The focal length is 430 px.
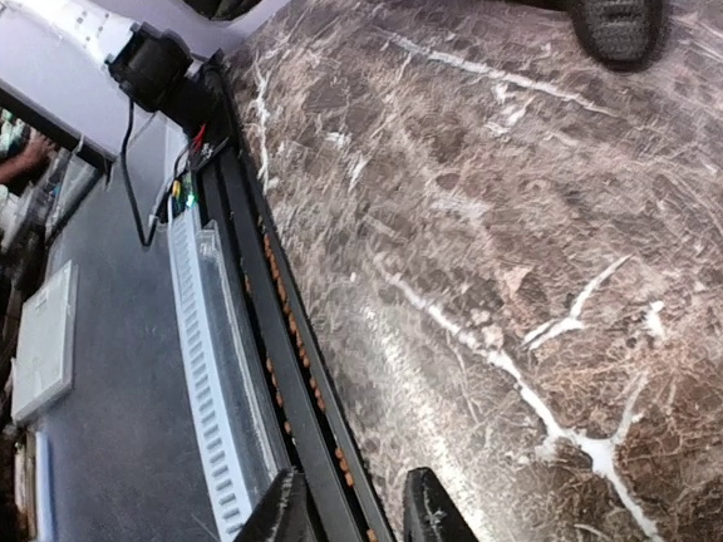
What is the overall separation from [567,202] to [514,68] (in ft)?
0.417

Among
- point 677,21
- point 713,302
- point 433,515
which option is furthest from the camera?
point 677,21

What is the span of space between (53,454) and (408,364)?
19.68 inches

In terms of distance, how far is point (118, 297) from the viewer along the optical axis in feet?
1.486

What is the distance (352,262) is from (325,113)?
6.63 inches

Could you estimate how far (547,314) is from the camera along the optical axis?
206 mm

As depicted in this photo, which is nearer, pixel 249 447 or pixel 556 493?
pixel 556 493

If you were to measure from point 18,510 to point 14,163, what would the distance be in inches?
49.00

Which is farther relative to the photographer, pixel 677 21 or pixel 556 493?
pixel 677 21

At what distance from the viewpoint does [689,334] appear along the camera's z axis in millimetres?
162

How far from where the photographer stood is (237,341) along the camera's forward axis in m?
0.313

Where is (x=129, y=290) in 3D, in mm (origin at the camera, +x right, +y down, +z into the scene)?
(-265, 23, 444)

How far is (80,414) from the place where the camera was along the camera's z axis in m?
0.410

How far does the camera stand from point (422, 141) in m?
0.301

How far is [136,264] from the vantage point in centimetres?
46.0

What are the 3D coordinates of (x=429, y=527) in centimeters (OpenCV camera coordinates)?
(1.3, 4.6, 6.8)

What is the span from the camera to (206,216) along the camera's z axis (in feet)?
1.351

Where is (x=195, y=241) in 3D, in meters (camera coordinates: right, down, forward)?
(-0.164, -0.029, 0.404)

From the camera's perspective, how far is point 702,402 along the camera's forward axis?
0.147 meters

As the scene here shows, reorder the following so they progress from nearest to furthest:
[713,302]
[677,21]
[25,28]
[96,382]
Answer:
[713,302], [677,21], [96,382], [25,28]

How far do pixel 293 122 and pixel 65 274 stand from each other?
17.24 inches

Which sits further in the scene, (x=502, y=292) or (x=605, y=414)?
(x=502, y=292)

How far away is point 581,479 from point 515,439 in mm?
39
